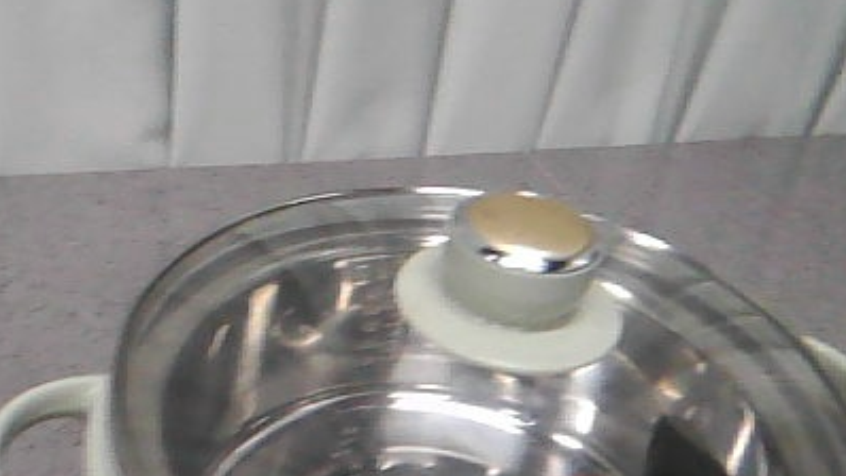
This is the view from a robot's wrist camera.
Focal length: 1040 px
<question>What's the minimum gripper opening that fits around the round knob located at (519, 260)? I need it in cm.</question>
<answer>4.0</answer>
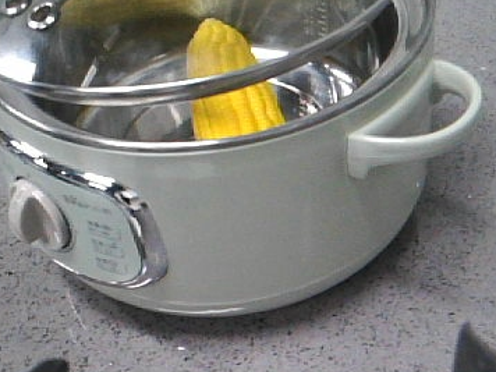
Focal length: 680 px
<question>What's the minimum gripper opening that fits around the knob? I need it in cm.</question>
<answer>3.5</answer>
